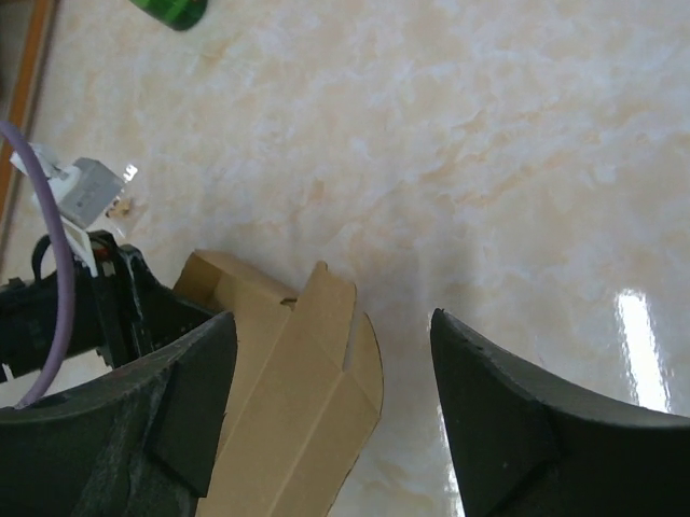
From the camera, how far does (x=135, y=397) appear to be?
0.075m

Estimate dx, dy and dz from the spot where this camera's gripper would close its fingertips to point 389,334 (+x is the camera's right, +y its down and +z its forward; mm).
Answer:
(39, 37, 185)

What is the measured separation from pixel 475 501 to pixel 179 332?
284 mm

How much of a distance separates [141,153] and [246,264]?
0.658 feet

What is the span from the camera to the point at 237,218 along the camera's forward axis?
40.8cm

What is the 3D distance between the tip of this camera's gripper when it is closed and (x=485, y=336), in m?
0.192

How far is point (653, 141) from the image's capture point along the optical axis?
0.278 meters

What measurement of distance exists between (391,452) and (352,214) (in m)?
0.192

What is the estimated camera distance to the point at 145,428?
0.255ft

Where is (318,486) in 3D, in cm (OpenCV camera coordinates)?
(-2.0, 17.3, 32.3)

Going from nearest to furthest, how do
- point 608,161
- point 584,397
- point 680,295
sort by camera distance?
point 584,397, point 680,295, point 608,161

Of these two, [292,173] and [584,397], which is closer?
[584,397]

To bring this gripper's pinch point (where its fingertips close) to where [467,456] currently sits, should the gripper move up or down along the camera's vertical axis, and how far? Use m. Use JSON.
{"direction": "down", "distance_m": 0.030}

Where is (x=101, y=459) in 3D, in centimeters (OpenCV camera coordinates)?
(-3.7, 3.0, 6.3)

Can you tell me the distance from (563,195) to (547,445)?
0.884 feet

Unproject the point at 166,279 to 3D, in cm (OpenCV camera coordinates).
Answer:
(-18.4, 1.8, 43.4)

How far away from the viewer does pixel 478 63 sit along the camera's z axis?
332 millimetres

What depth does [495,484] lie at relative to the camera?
3.52 inches

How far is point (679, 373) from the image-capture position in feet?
0.845

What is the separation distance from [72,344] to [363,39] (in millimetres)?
338

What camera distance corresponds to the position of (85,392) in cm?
7.8

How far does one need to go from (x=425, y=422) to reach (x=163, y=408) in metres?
0.265

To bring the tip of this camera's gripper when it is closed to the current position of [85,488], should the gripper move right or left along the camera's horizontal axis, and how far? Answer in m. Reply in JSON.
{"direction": "left", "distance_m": 0.034}

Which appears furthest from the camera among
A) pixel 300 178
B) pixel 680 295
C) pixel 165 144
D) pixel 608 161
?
pixel 165 144

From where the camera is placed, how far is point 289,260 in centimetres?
37.9

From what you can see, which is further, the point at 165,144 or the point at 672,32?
the point at 165,144

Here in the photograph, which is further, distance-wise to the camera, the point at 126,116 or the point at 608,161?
the point at 126,116
